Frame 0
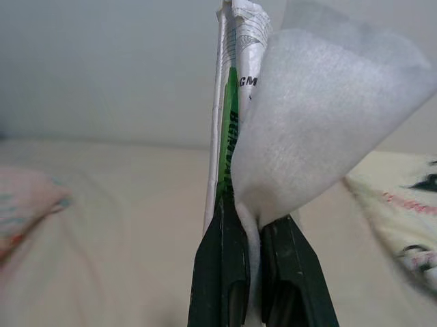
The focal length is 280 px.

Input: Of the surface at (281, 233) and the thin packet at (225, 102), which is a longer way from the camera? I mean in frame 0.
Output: The thin packet at (225, 102)
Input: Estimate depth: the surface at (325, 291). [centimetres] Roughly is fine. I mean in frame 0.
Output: 6 centimeters
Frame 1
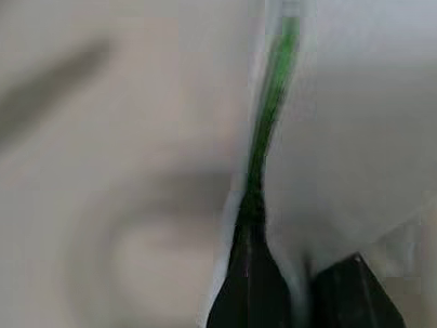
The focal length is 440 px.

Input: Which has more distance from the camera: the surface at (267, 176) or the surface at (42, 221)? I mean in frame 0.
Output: The surface at (42, 221)
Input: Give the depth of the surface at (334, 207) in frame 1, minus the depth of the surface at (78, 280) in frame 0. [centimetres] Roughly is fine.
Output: -45 centimeters
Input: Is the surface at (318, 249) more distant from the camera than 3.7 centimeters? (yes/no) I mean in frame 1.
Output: Yes
